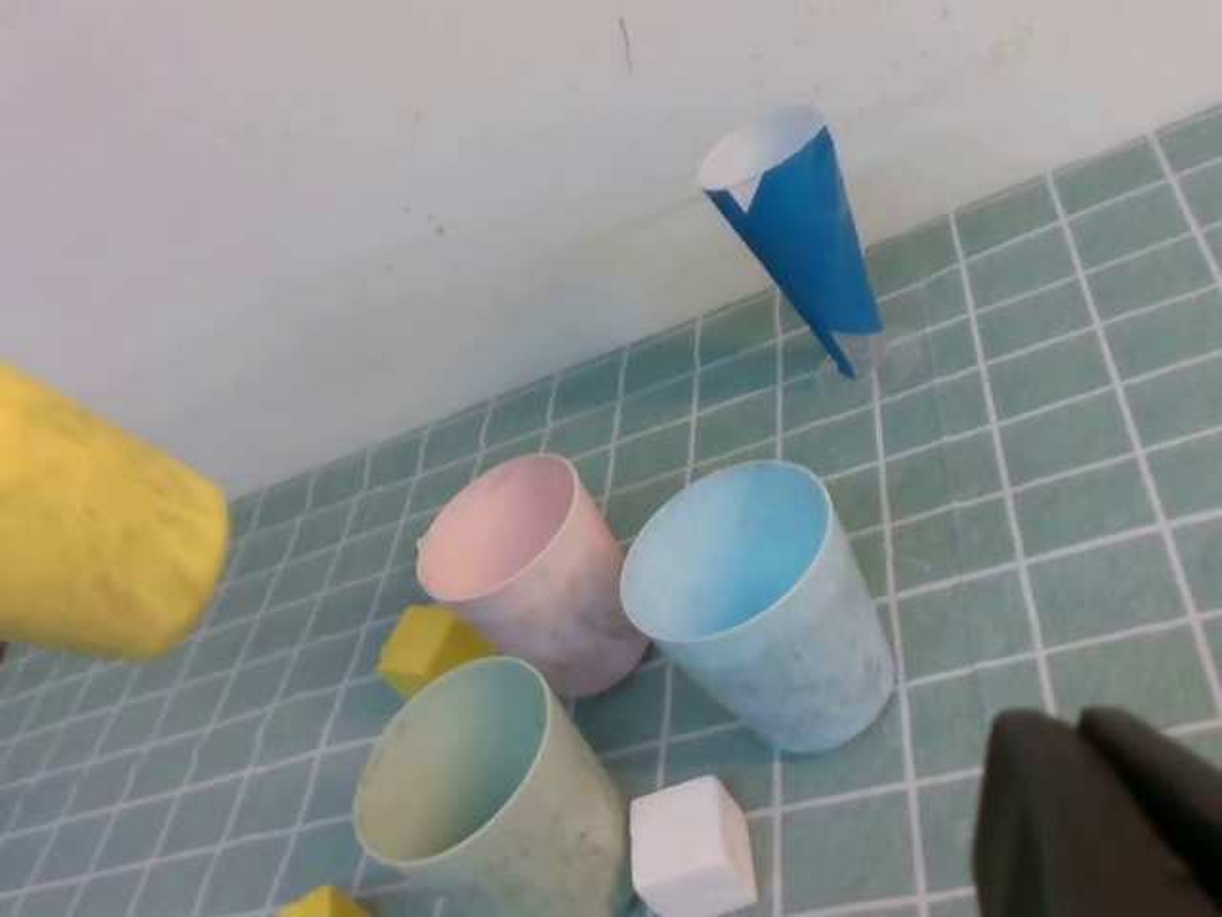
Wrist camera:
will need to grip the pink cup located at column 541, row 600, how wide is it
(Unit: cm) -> About 7.0 centimeters.
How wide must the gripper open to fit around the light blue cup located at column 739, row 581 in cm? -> About 6.9 centimeters.
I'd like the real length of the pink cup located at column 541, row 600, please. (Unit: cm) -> About 10.4 centimeters.
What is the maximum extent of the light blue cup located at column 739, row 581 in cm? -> About 10.2 centimeters.
